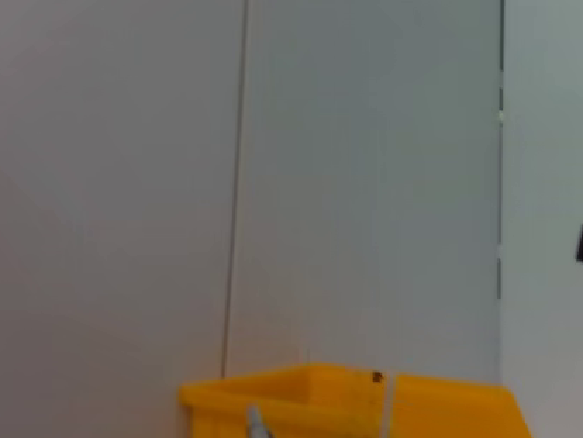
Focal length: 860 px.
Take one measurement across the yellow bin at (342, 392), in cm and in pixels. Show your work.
Physical span ~ 22.4 cm
Edge pixels: (185, 404), (516, 404)
Apparent span = 516 - 185 = 331 px
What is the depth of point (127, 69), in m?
0.568
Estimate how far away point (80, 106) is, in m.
0.538
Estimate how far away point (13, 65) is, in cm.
50.2
